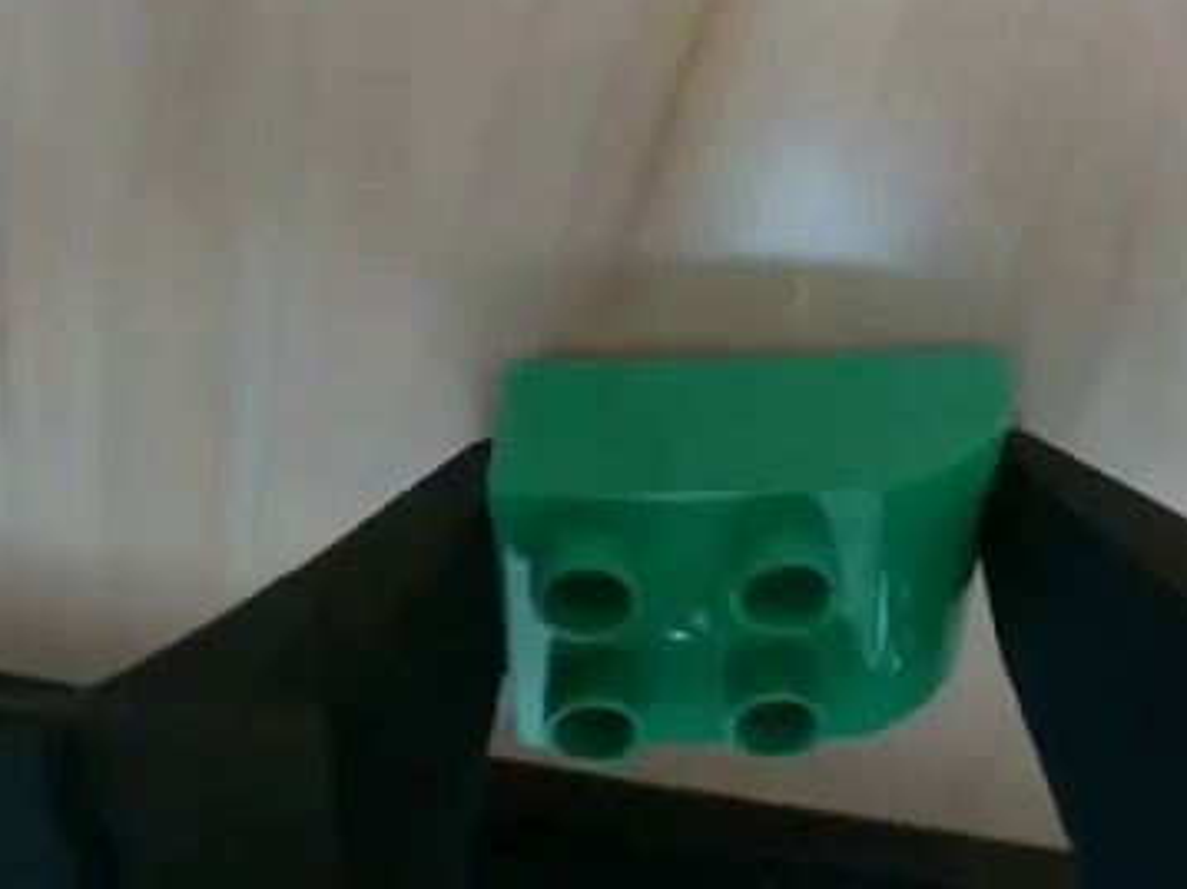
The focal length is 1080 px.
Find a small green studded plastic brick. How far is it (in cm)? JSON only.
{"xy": [737, 495], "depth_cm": 7.5}
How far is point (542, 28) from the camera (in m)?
0.067
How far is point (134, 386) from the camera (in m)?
0.079
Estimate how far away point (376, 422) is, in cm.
8.2
